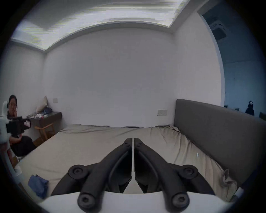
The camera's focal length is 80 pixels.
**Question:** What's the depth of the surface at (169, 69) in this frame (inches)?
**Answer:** It's about 45.9 inches away.

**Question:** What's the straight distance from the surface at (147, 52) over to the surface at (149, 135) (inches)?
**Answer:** Close to 51.3 inches.

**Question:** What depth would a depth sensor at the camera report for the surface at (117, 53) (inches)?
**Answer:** Looks like 42.8 inches.

